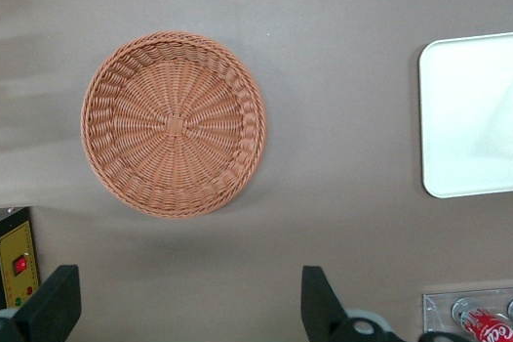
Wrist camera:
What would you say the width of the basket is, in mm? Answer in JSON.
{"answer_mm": 291}

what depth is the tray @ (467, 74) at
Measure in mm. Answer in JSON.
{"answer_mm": 625}

